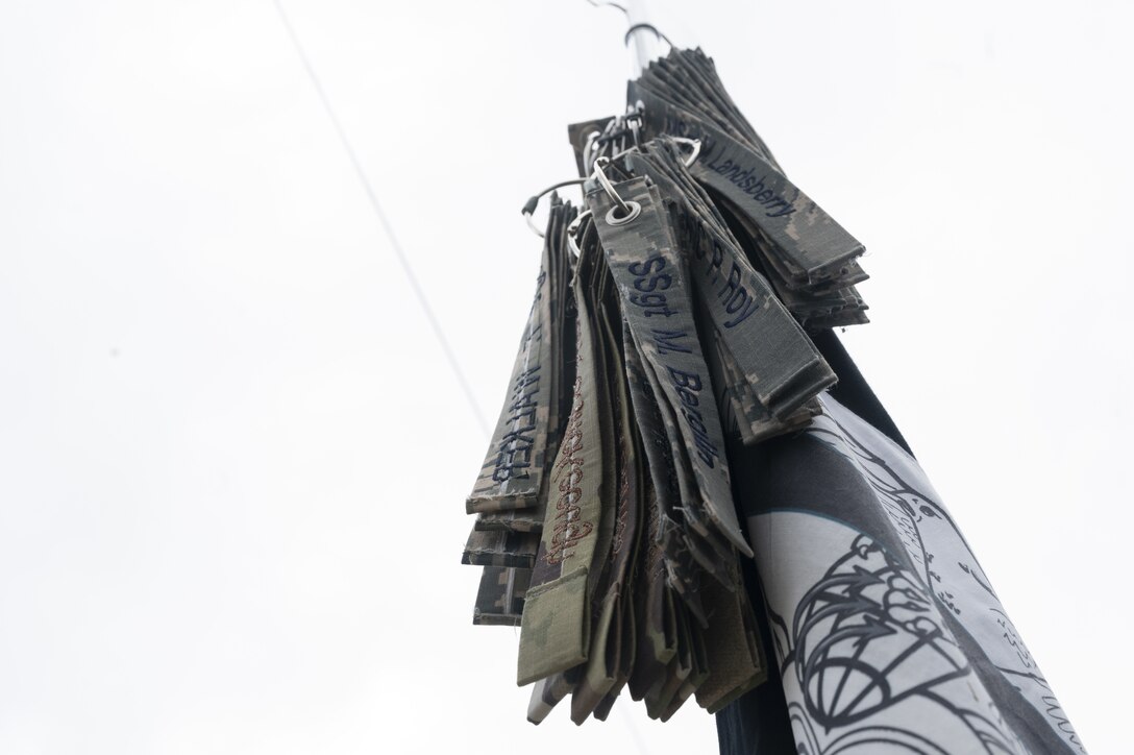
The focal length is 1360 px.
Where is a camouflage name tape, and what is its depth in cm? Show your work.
Location: (567, 527)
Opposite edges: (550, 674), (584, 247)
Apparent size = sqrt((584 - 550)^2 + (674 - 247)^2) = 428 px
Physical size: about 13.6 cm
Distance = focal length * physical size / apparent size = 1360 * 13.6 / 428 = 43.2 cm
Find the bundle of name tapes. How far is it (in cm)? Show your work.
Location: (654, 404)
Opposite edges: (581, 721), (712, 63)
Apparent size = sqrt((712 - 581)^2 + (721 - 63)^2) = 671 px
Physical size: about 22.6 cm
Distance = focal length * physical size / apparent size = 1360 * 22.6 / 671 = 45.8 cm
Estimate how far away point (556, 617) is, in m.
0.407
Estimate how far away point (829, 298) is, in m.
0.490
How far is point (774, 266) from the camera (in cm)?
50.0
